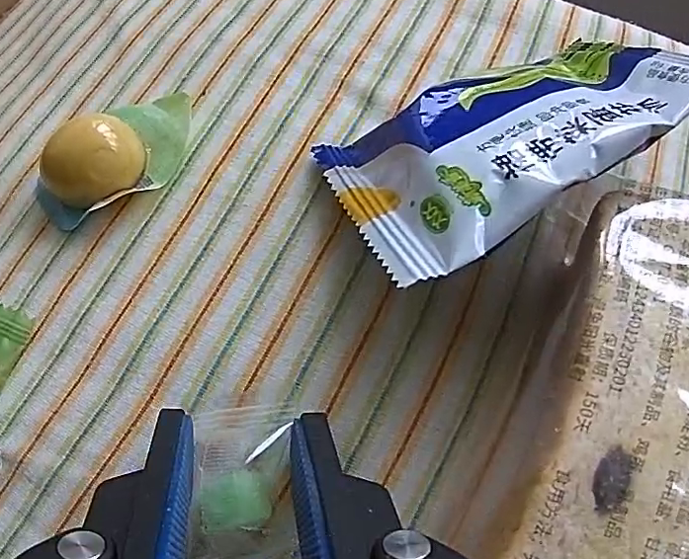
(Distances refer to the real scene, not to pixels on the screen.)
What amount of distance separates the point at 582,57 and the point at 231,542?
15.5cm

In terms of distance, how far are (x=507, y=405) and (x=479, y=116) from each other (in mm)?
64

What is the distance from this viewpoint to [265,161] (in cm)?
16.1

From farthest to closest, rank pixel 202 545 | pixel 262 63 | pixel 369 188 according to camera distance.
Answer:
pixel 262 63 > pixel 369 188 > pixel 202 545

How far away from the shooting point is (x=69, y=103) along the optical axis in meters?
0.175

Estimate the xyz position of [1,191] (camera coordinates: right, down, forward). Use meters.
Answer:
(-0.102, -0.027, 0.160)

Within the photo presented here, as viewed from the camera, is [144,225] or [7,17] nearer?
[144,225]

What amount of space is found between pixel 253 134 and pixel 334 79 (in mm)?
31

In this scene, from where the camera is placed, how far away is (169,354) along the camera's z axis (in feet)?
0.449

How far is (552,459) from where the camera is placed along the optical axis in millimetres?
93

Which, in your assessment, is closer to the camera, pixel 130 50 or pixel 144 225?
pixel 144 225

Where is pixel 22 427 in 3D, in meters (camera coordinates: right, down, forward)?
(-0.076, 0.036, 0.129)

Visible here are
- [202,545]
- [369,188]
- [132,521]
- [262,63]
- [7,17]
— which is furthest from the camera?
[7,17]

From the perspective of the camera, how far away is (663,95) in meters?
0.124

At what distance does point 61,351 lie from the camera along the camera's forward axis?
0.138 meters

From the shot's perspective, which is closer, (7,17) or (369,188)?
(369,188)

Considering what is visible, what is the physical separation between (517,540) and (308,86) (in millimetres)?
135

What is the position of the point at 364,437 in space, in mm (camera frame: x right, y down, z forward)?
(5, 33, 128)

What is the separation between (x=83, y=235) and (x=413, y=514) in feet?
0.358

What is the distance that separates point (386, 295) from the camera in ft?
0.466

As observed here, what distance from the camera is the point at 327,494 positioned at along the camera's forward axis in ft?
0.307

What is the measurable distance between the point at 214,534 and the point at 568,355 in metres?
0.077

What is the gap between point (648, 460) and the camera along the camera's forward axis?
89mm
